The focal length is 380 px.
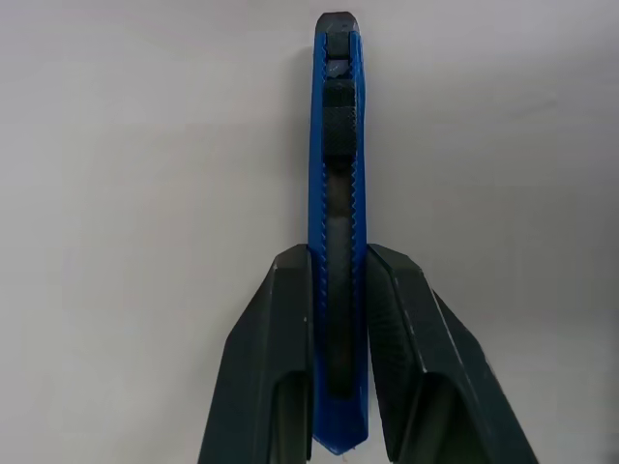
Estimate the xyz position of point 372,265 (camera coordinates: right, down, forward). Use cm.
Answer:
(1.4, 0.7, 8.3)

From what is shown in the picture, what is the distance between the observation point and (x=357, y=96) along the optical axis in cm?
10.0

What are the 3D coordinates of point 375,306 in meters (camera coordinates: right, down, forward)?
(0.014, 0.015, 0.078)

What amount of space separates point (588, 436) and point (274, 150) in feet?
0.362

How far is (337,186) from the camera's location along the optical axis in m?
0.096

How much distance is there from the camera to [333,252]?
91 mm

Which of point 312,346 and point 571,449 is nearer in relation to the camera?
point 312,346

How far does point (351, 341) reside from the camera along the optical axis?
0.085 metres

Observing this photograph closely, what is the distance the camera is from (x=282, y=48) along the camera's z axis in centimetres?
12.6

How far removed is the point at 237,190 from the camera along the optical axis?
0.113 metres

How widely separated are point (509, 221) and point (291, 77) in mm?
80

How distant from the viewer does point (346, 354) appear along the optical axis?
8.5cm

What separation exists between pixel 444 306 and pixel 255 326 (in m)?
0.034

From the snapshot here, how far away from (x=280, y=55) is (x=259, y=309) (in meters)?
0.092

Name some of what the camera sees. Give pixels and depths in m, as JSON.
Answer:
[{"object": "cutter", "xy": [338, 192], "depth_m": 0.095}]

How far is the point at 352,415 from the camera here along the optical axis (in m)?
0.083

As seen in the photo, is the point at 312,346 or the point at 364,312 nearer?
the point at 312,346
